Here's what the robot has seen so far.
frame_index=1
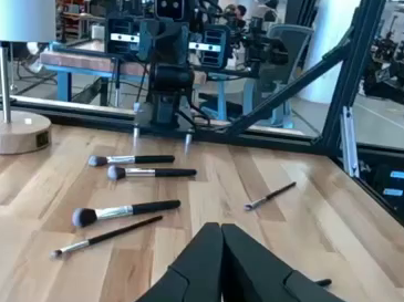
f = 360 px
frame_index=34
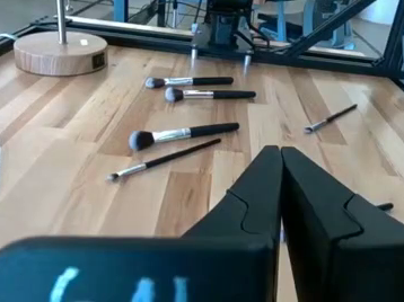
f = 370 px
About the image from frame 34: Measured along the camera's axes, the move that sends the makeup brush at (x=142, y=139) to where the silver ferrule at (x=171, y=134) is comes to 3 cm to the right, 0 cm up and 2 cm forward.
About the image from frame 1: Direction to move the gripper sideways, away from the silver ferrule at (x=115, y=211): right.
